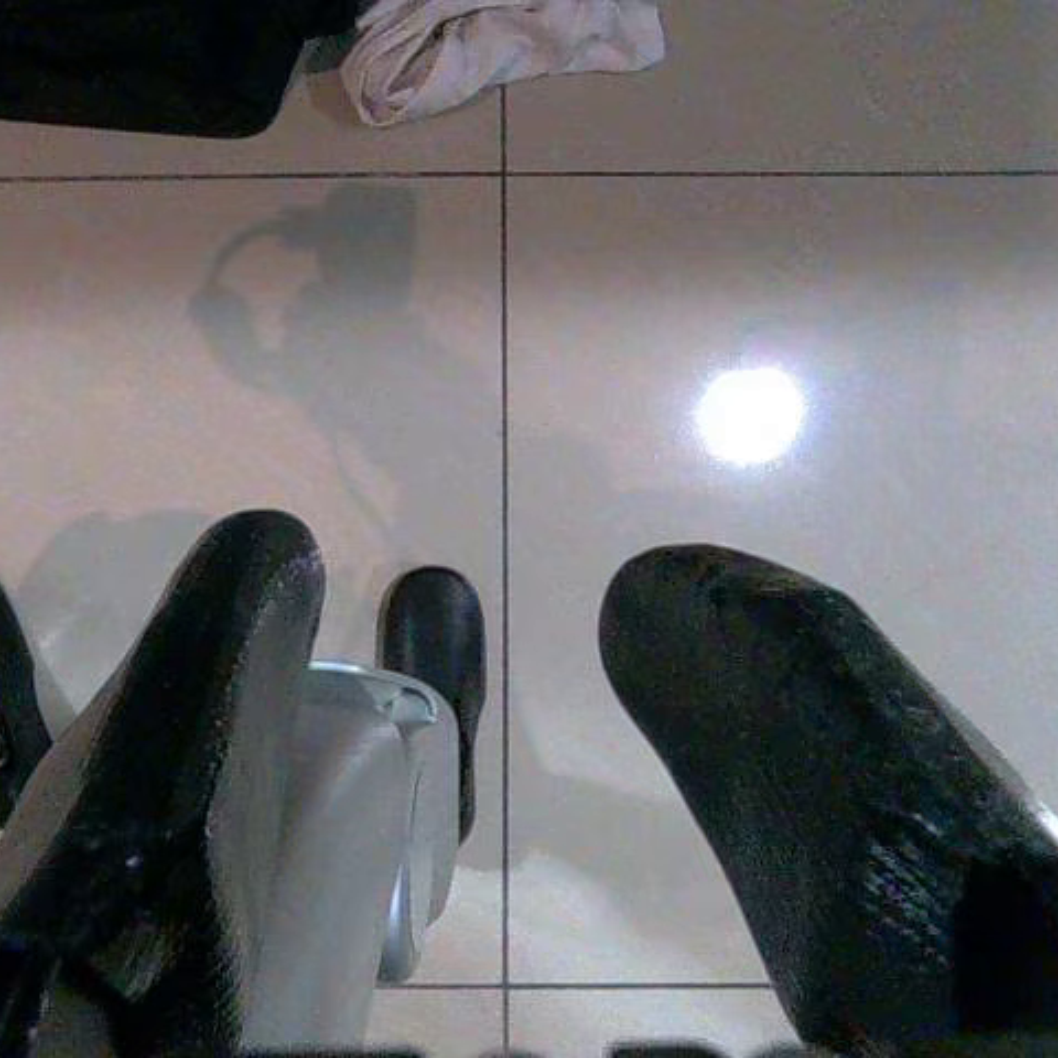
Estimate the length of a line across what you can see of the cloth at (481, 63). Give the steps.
Real span ≈ 21.6 cm
Opposite edges: (342, 63), (657, 63)
Span in the image = 657 - 342 = 315 px
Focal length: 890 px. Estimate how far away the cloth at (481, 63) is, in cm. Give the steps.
Distance = focal length · real span / span in the image = 890 · 21.6 / 315 = 61.0 cm
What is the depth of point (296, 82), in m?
0.618
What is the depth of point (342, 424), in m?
0.625
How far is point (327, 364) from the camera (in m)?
0.625
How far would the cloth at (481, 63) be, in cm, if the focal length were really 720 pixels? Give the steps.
Distance = focal length · real span / span in the image = 720 · 21.6 / 315 = 49.4 cm
